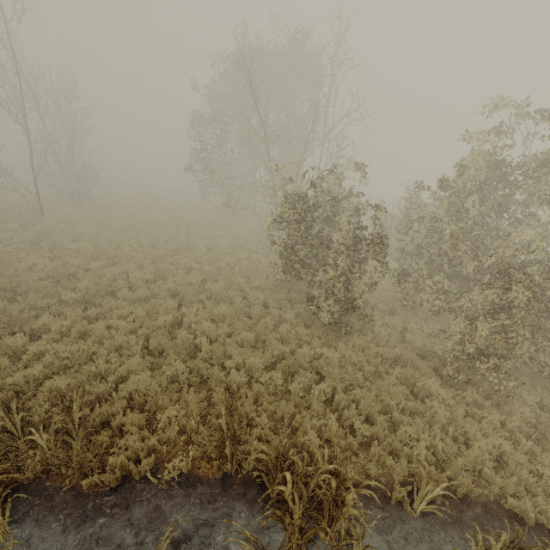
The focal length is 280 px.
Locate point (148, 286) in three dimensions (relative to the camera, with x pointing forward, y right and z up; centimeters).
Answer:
(1106, -510, -47)

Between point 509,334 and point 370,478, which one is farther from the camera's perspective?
point 509,334

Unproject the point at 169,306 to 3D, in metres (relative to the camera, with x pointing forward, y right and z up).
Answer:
(9.58, -3.67, -1.09)

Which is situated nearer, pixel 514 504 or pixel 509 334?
pixel 514 504

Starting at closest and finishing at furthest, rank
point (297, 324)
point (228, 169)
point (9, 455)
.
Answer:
1. point (9, 455)
2. point (297, 324)
3. point (228, 169)

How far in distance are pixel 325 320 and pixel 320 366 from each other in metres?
1.50

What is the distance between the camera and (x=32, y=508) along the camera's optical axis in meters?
4.29

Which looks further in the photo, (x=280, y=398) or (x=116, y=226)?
(x=116, y=226)

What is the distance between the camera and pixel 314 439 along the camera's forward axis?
5465 millimetres

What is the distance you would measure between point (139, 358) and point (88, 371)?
1.12 meters

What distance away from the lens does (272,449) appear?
4.11 m

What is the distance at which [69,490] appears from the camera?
4535mm

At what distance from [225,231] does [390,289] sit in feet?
38.6

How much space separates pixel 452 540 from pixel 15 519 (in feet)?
22.4

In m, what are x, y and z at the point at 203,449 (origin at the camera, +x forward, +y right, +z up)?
(4.93, -1.29, -3.12)

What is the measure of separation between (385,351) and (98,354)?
7819mm

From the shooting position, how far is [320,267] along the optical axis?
9758 millimetres

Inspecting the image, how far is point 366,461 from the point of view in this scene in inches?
213

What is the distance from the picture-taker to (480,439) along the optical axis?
5766 mm

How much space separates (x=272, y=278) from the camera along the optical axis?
12.7 m

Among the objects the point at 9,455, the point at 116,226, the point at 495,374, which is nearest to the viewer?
the point at 9,455

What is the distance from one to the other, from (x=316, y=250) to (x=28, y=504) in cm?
858

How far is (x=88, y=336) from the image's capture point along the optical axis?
8.13 meters
